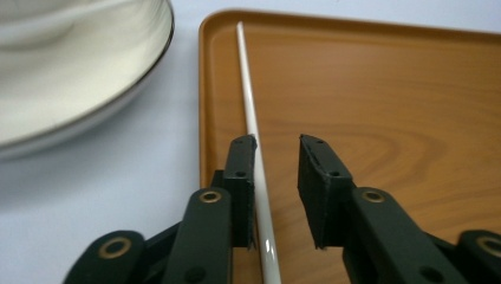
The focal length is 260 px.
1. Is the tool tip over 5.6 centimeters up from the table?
nope
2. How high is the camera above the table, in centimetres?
12 centimeters
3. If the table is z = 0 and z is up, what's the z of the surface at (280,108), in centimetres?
0 centimeters
